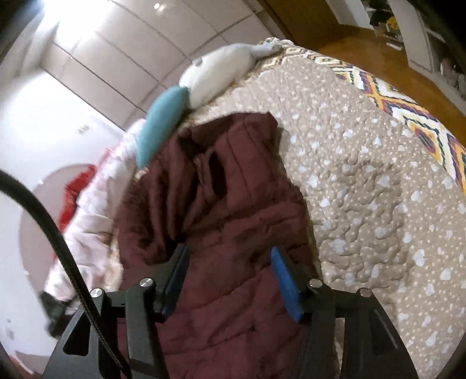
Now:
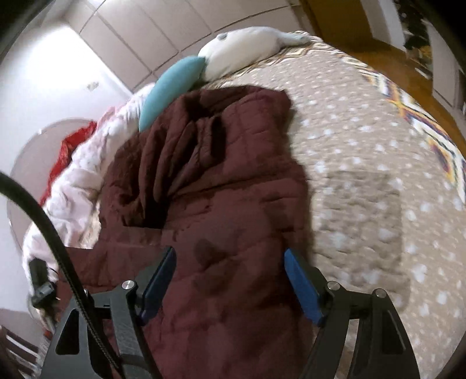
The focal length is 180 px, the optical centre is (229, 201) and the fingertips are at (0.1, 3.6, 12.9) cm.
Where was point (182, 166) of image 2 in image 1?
[190, 205]
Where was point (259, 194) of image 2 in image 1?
[264, 219]
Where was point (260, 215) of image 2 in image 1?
[267, 237]
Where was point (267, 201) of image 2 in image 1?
[272, 225]
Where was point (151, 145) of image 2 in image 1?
[157, 188]
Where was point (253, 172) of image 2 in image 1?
[255, 202]
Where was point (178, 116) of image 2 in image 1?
[177, 157]
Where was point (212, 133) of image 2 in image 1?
[210, 169]
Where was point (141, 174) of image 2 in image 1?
[153, 217]
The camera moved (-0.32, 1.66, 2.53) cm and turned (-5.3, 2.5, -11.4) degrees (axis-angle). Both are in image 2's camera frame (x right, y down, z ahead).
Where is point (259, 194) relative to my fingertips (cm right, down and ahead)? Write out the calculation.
In image 1: (264, 219)
Lens distortion: too large to triangulate
Depth by eye ≈ 18.4 cm
Right of the camera = (x - centre x) · depth / focal length = (259 - 229) · 18.4 / 180 = 3.1 cm
Down from the camera = (y - centre y) · depth / focal length = (194 - 201) · 18.4 / 180 = -0.7 cm
From the fingertips = (right, down, depth) - fingertips = (3.1, -0.7, 18.4) - (0.1, 3.6, 12.9) = (3.0, -4.3, 5.5) cm
Would the fingertips close on that exact spot? no
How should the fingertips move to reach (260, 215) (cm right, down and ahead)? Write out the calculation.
In image 1: (267, 237)
Lens distortion: too large to triangulate
Depth by eye ≈ 15.0 cm
Right of the camera = (x - centre x) · depth / focal length = (260 - 229) · 15.0 / 180 = 2.6 cm
Down from the camera = (y - centre y) · depth / focal length = (215 - 201) · 15.0 / 180 = 1.2 cm
From the fingertips = (right, down, depth) - fingertips = (2.6, 1.2, 15.0) - (0.1, 3.6, 12.9) = (2.5, -2.4, 2.1) cm
Would the fingertips close on that exact spot? no
